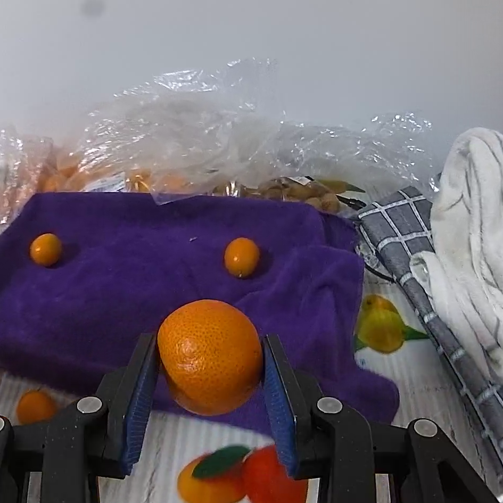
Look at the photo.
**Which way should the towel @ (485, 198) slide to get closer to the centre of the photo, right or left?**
left

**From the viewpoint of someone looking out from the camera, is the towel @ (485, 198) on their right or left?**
right

